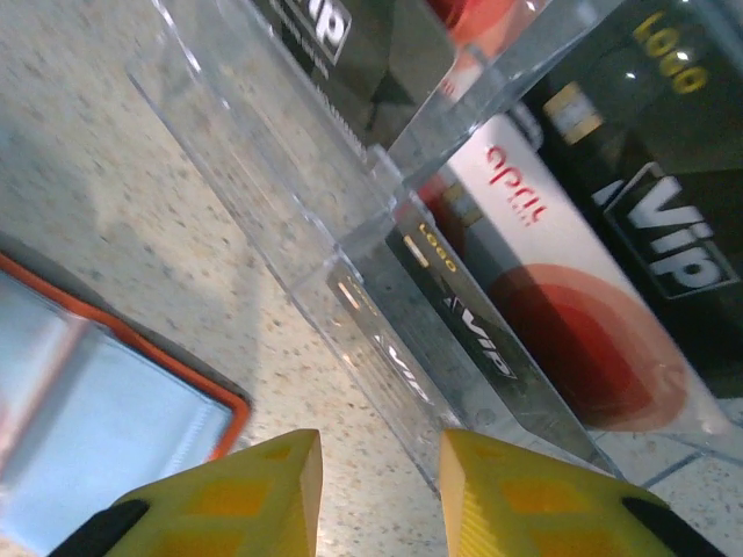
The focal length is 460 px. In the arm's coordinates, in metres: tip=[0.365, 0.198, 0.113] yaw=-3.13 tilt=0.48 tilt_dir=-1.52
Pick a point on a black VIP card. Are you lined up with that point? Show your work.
Black VIP card: at (661, 244)
Where the gripper would land: (384, 370)
Offset right in the picture ≈ 0.060 m
Offset up in the picture ≈ 0.042 m
Picture right, in the arm's axes = (cos(yaw), sin(yaw)) = (cos(-3.13), sin(-3.13)) = (-1.000, -0.012)
Picture up, in the arm's axes = (-sin(yaw), cos(yaw)) = (0.012, -1.000)
Move = offset right × picture right + offset up × picture up = 0.060 × (-1.000, -0.012) + 0.042 × (0.012, -1.000) = (-0.059, -0.043) m
Goal = tip + move = (0.365, 0.198) + (-0.059, -0.043) = (0.306, 0.155) m
Length of the move = √((-0.059)² + (-0.043)²) = 0.073 m
Lined up (within 0.02 m)? 0.073 ≥ 0.02, so no
